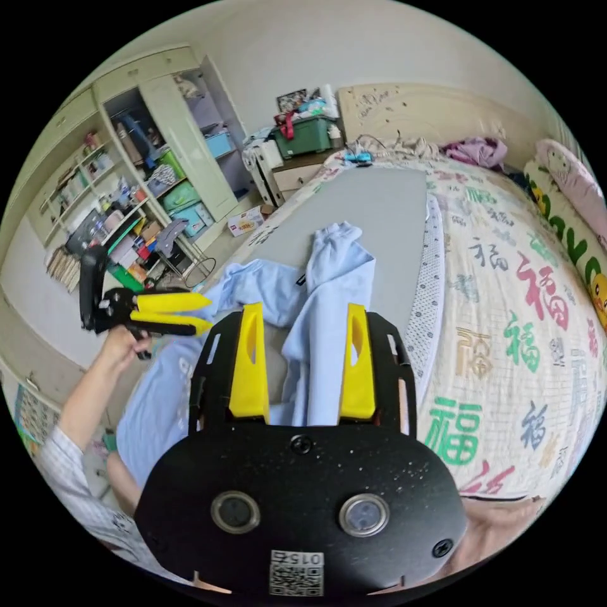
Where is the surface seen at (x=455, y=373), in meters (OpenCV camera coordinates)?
(0.210, 0.089, 0.187)

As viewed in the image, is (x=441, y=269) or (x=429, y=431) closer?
(x=429, y=431)

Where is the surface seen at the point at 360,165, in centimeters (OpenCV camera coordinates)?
(31.4, -80.5, 78.8)

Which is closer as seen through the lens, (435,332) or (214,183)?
(435,332)

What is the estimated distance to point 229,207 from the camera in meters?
1.806

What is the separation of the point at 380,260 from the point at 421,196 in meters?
0.374

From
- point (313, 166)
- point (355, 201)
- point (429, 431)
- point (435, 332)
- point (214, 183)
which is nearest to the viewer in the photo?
point (429, 431)

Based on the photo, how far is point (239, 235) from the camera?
1.633 metres

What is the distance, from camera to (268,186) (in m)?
1.434

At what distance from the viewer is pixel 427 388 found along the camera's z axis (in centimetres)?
19.2

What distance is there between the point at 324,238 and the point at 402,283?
23.2 cm

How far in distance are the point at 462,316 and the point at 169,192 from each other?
7.445 ft

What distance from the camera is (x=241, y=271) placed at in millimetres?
422

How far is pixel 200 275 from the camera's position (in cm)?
149.4

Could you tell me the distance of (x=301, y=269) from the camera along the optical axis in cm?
39.0

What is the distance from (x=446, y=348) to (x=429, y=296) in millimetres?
96

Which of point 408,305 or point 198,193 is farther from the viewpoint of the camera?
point 198,193

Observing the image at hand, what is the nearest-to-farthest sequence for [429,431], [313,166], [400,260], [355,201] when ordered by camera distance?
[429,431]
[400,260]
[355,201]
[313,166]

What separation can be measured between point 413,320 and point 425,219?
0.326m

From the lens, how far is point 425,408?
179 millimetres

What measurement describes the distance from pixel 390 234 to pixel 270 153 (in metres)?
1.508

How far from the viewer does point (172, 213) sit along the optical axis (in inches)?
55.03

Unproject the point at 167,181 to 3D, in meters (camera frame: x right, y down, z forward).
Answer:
(-1.356, -1.259, 1.167)
